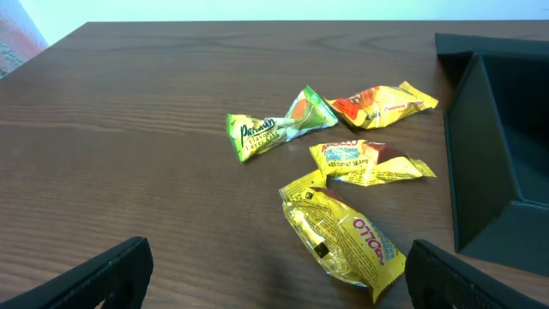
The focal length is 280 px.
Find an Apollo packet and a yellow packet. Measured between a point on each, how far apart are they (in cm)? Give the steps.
Apollo packet: at (382, 104), depth ~ 31.2 cm
Yellow packet: at (357, 254), depth ~ 19.9 cm
Offset in the image plane ~ 14.2 cm
Depth offset = 31.2 - 19.9 = 11.3 cm
Distance = sqrt(offset in the image plane**2 + depth offset**2) = sqrt(14.2**2 + 11.3**2) = 18.1 cm
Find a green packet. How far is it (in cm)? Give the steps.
Pixel: (256, 134)
Opposite edges: (231, 139), (325, 102)
Apparent span = sqrt((325 - 231)**2 + (139 - 102)**2) = 101 px
Physical span ~ 11.4 cm
Depth = focal length * physical span / apparent span = 280 * 11.4 / 101 = 31.6 cm
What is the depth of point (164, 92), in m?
0.411
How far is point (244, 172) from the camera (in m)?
0.294
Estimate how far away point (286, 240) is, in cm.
23.8
